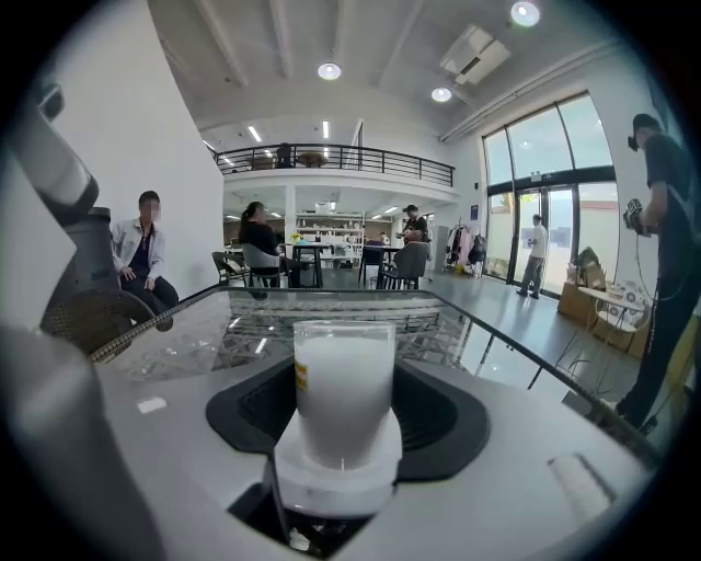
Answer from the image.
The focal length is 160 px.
Taking the spot at column 269, row 386 as the reference, how far behind it is the spot at column 440, row 173 in depth (meters)?
Answer: That's about 4.16 m.
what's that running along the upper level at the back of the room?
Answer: it's a black metal railing along a balcony.
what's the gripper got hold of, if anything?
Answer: it has a whitish, translucent cup between its jaws.
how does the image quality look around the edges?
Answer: dark, curved fisheye edges
